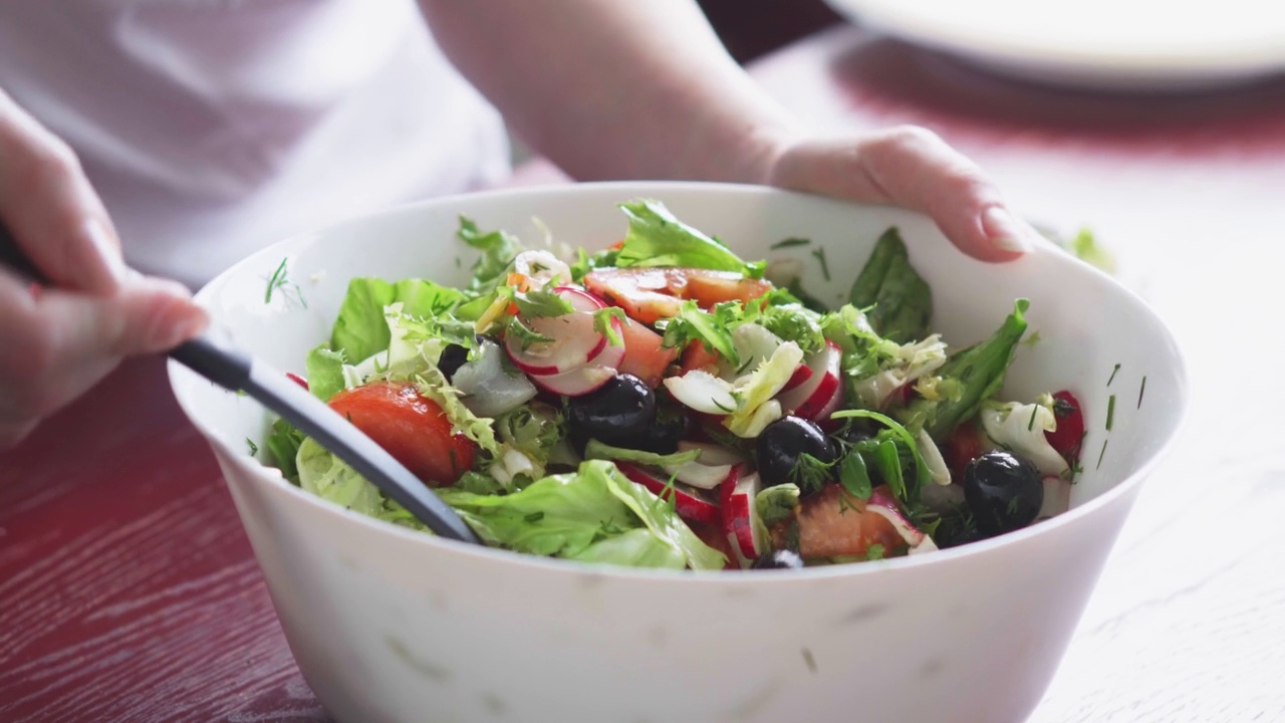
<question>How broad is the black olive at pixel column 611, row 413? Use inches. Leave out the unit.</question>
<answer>1.0</answer>
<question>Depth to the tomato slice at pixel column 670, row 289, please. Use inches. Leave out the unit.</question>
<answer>21.7</answer>
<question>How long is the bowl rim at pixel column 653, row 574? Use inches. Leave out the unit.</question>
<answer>8.6</answer>
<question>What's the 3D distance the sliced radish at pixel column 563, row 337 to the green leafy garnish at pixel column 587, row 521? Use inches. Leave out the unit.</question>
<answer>2.7</answer>
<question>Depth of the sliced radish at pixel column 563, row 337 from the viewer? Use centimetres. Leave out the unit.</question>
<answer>50.3</answer>
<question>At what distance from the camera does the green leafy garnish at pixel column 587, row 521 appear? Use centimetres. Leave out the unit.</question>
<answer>45.1</answer>
